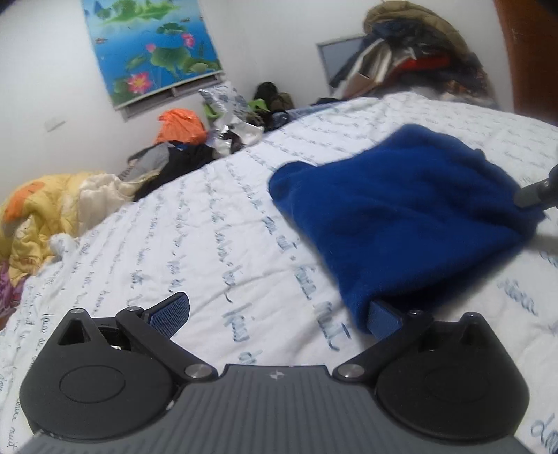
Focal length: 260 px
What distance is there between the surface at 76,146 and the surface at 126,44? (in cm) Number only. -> 101.3
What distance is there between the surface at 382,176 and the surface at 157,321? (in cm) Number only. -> 22.3
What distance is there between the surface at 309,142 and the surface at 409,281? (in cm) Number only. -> 49.8
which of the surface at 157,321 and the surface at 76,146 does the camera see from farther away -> surface at 76,146
